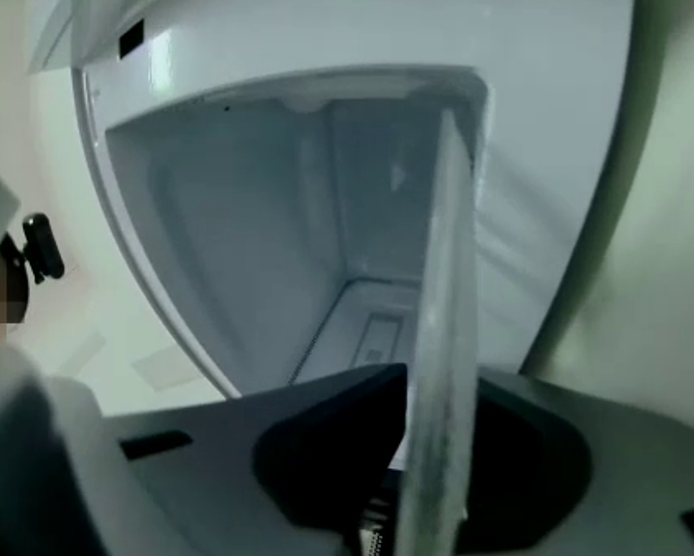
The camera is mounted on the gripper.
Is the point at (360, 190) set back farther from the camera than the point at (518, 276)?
Yes.
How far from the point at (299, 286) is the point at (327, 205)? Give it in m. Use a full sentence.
The direct distance between the point at (327, 205) and the point at (299, 286) works out to 0.111 meters.
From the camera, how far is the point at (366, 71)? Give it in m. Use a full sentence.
Looking through the camera, the point at (366, 71) is about 0.048 meters away.
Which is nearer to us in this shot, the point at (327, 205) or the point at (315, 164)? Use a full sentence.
Between the point at (327, 205) and the point at (315, 164), the one closer to the camera is the point at (315, 164).
